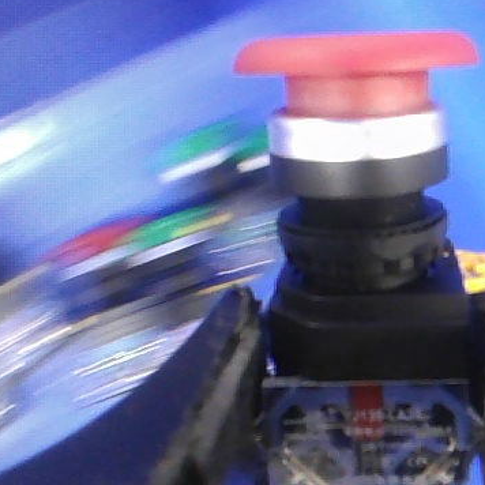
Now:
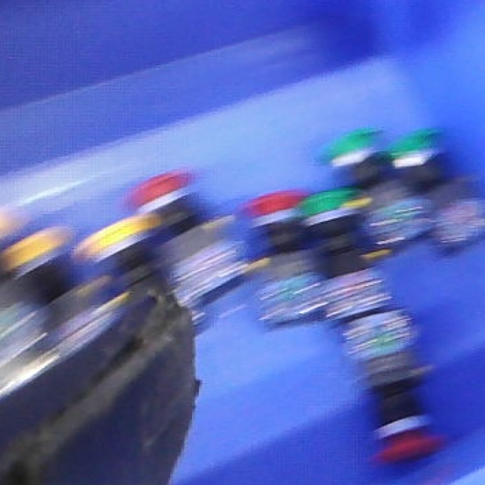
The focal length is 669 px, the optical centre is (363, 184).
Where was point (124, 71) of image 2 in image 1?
out of view
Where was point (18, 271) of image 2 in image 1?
out of view
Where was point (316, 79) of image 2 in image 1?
[135, 67]
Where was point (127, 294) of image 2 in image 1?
out of view
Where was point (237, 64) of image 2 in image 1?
[28, 62]
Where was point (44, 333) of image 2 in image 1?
out of view
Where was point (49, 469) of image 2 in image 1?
on the gripper
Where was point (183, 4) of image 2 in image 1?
out of view
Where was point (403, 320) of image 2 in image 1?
hidden
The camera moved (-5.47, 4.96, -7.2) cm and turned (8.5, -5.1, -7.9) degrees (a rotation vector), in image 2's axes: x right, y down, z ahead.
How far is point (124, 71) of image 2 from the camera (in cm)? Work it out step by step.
Same point in image 1: out of view, so can't triangulate
Estimated depth ≈ 43.9 cm
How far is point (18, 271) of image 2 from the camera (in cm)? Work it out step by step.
Same point in image 1: out of view, so can't triangulate
Estimated depth ≈ 35.7 cm
